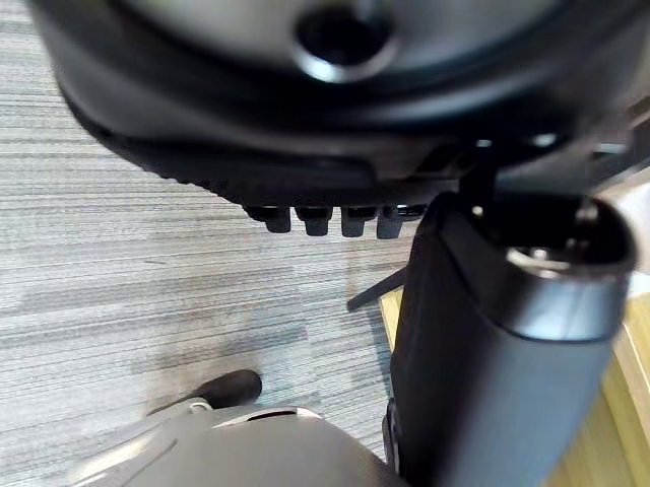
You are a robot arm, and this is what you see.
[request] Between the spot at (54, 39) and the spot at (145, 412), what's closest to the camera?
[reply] The spot at (54, 39)
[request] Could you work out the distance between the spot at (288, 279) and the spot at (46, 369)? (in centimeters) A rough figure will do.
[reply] 38 cm
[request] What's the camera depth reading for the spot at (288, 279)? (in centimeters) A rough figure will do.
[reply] 58 cm
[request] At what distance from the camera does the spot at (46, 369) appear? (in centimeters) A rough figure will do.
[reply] 43 cm
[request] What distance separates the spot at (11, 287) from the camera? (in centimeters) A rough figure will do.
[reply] 44 cm
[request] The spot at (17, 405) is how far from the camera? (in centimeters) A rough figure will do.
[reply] 41 cm
